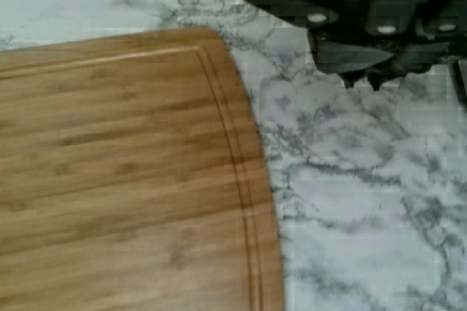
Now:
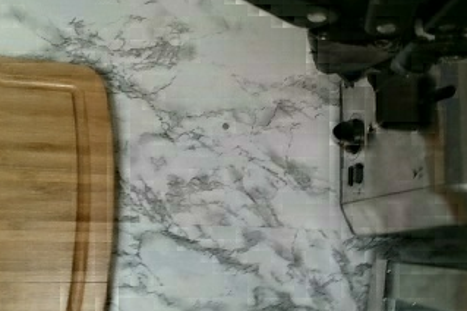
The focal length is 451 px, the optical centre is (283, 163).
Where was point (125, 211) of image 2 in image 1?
[267, 152]
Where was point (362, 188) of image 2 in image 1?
out of view
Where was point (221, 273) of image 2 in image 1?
[368, 190]
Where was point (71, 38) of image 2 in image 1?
[177, 10]
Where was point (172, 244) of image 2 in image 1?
[316, 172]
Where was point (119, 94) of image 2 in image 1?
[233, 50]
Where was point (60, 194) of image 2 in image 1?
[212, 142]
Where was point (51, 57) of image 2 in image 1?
[167, 29]
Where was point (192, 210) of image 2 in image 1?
[325, 139]
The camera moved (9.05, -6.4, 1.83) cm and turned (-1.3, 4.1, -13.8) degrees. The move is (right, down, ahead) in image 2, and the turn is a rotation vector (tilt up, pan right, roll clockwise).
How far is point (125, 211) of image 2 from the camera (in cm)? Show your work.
Match in image 1: (267, 152)
Lens distortion: small
With the camera's turn undone = (267, 152) rotated by (1.3, -4.1, 13.8) degrees = (239, 134)
Shift in x = 239 - 125 = 114 px
Pixels from centre = 239 - 283 = -44 px
Depth = (focal length × move right - pixels from centre × move ahead) / shift = (451 × 9.05 - (-44) × 1.83) / 114 = (4081.55 - (-80.52)) / 114 = 4162.07 / 114 = 36.5 cm
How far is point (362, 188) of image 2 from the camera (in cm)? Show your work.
Match in image 1: out of view, so can't triangulate
Depth by eye ≈ 34.9 cm
